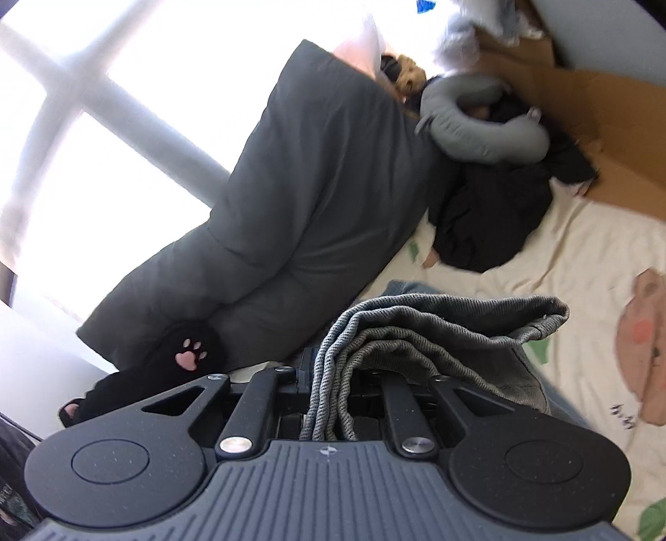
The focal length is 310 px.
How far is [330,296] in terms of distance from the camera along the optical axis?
75.0 cm

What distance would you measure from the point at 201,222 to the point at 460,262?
0.634 meters

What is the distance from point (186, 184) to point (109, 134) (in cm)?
27.4

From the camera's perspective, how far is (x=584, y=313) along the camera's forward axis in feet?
1.167

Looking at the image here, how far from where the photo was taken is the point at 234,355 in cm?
76.4

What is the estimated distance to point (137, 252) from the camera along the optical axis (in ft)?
2.474

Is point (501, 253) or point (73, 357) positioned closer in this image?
point (501, 253)

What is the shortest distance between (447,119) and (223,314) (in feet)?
2.265

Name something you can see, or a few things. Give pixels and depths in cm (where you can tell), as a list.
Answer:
- grey neck pillow (487,129): 48.8 cm
- dark grey duvet (300,199): 67.1 cm
- jeans (421,333)
- black garment (495,212): 51.3 cm

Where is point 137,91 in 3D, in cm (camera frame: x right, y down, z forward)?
(-49.8, -49.5, 58.1)

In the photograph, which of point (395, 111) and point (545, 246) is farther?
point (395, 111)

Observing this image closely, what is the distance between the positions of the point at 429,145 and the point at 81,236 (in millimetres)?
947

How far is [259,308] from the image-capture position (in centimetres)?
74.8

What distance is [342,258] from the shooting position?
717 millimetres

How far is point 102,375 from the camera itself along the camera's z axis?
757 millimetres

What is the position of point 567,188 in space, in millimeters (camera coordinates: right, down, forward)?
(462, -182, 453)

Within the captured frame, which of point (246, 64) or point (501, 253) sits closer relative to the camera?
point (501, 253)

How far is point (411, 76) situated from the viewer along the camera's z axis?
23.72 inches
